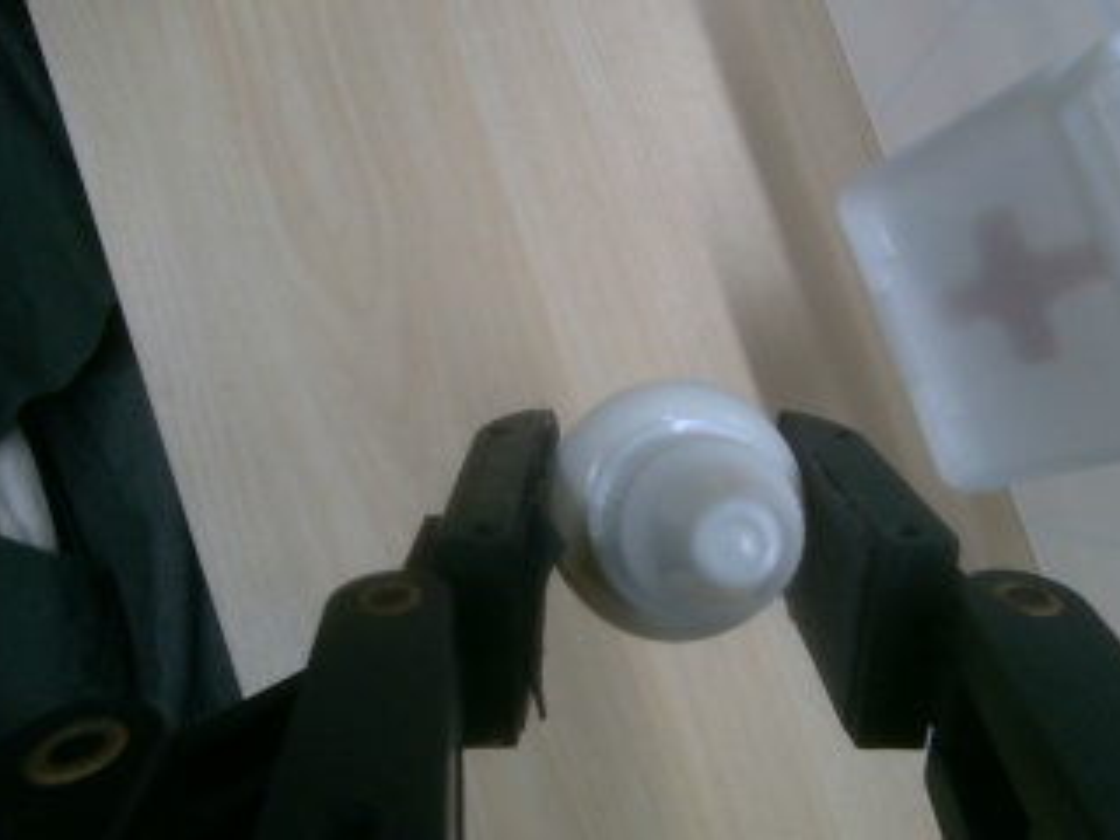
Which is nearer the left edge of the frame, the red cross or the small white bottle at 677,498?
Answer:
The small white bottle.
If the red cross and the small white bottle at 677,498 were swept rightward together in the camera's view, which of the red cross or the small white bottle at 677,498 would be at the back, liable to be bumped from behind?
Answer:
The small white bottle.
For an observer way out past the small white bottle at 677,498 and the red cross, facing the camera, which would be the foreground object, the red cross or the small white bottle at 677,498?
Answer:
The red cross.
